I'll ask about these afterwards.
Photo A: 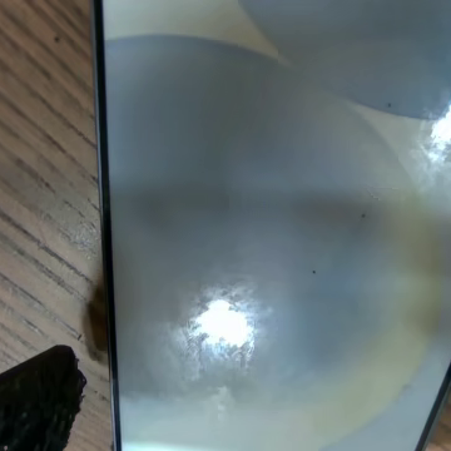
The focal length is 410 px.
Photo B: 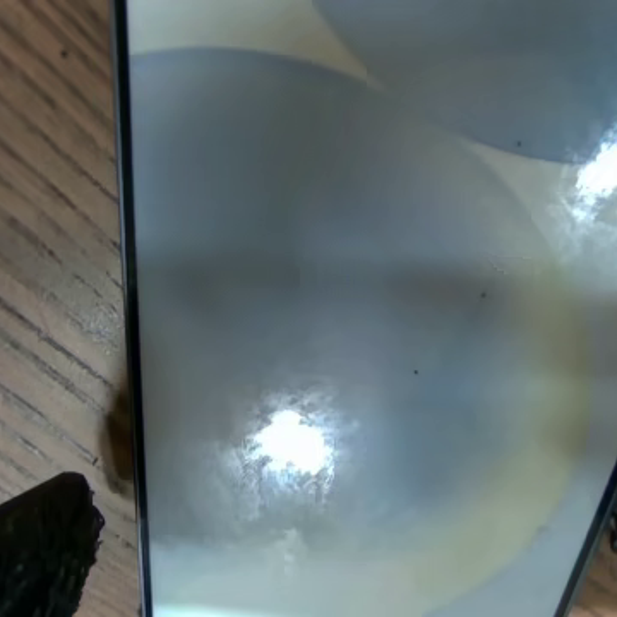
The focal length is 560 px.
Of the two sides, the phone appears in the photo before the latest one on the right.
